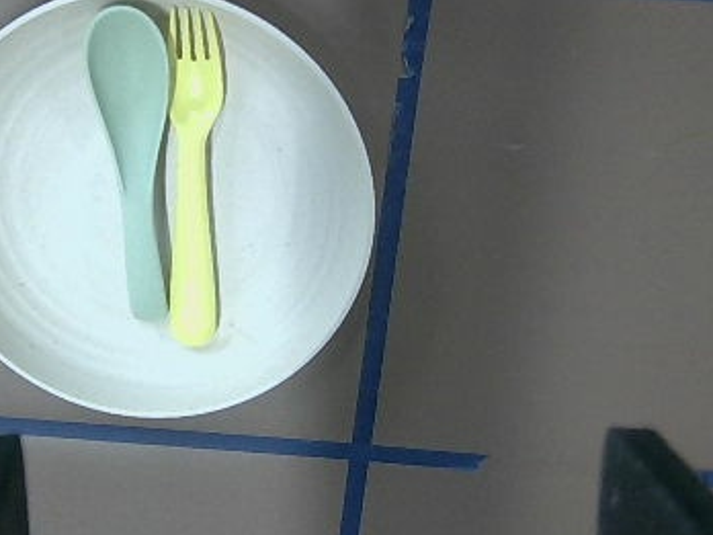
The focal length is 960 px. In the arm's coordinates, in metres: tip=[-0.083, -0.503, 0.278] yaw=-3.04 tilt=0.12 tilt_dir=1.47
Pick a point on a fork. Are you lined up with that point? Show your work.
Fork: pixel (195, 35)
Spot straight below the gripper: (296, 109)
Offset right in the picture ≈ -0.042 m
Offset up in the picture ≈ 0.034 m
Picture right, in the arm's axes = (cos(yaw), sin(yaw)) = (cos(-3.04), sin(-3.04)) = (-0.995, -0.101)
Picture up, in the arm's axes = (-sin(yaw), cos(yaw)) = (0.101, -0.995)
Move = offset right × picture right + offset up × picture up = -0.042 × (-0.995, -0.101) + 0.034 × (0.101, -0.995) = (0.045, -0.030) m
New position = tip + move = (-0.083, -0.503) + (0.045, -0.030) = (-0.038, -0.533) m
Distance to move = √(0.045² + (-0.030)²) = 0.054 m
Lined up (within 0.02 m)? 0.054 ≥ 0.02, so no
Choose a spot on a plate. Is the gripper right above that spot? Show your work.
Plate: pixel (17, 173)
Spot straight below the gripper: (296, 109)
Offset right in the picture ≈ -0.129 m
Offset up in the picture ≈ -0.029 m
Picture right, in the arm's axes = (cos(yaw), sin(yaw)) = (cos(-3.04), sin(-3.04)) = (-0.995, -0.101)
Picture up, in the arm's axes = (-sin(yaw), cos(yaw)) = (0.101, -0.995)
Move = offset right × picture right + offset up × picture up = -0.129 × (-0.995, -0.101) + (-0.029) × (0.101, -0.995) = (0.125, 0.042) m
New position = tip + move = (-0.083, -0.503) + (0.125, 0.042) = (0.042, -0.461) m
Distance to move = √(0.125² + 0.042²) = 0.132 m
Lined up (within 0.02 m)? 0.132 ≥ 0.02, so no
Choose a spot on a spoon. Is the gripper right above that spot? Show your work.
Spoon: pixel (128, 50)
Spot straight below the gripper: (296, 109)
Offset right in the picture ≈ -0.070 m
Offset up in the picture ≈ 0.029 m
Picture right, in the arm's axes = (cos(yaw), sin(yaw)) = (cos(-3.04), sin(-3.04)) = (-0.995, -0.101)
Picture up, in the arm's axes = (-sin(yaw), cos(yaw)) = (0.101, -0.995)
Move = offset right × picture right + offset up × picture up = -0.070 × (-0.995, -0.101) + 0.029 × (0.101, -0.995) = (0.073, -0.022) m
New position = tip + move = (-0.083, -0.503) + (0.073, -0.022) = (-0.010, -0.525) m
Distance to move = √(0.073² + (-0.022)²) = 0.076 m
Lined up (within 0.02 m)? 0.076 ≥ 0.02, so no
